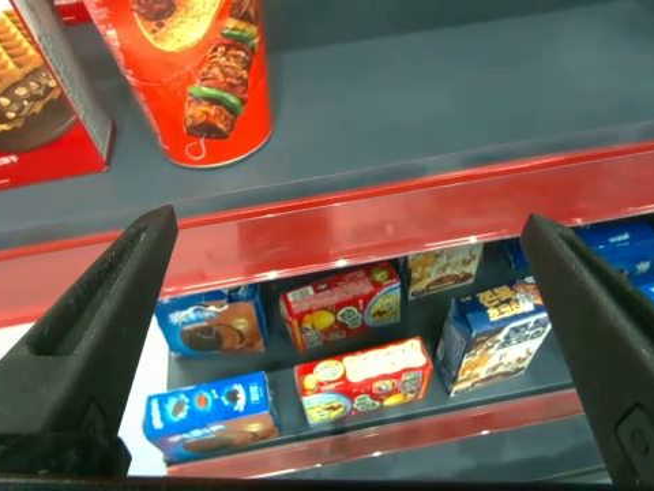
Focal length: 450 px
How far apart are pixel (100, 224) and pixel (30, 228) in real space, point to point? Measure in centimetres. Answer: Roughly 3.2 centimetres in a straight line.
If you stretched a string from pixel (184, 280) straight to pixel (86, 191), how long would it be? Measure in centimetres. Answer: Close to 6.7 centimetres.
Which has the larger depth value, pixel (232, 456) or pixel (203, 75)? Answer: Pixel (232, 456) is further away.
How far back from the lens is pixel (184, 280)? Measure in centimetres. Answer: 22.3 centimetres.
